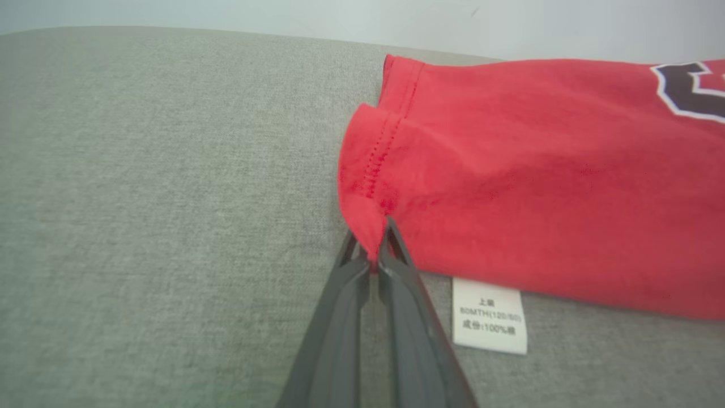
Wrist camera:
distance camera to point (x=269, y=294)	9.3 centimetres
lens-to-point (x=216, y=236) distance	10.3 centimetres
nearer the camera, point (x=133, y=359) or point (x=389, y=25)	Point (x=133, y=359)
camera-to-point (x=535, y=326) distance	9.7 centimetres
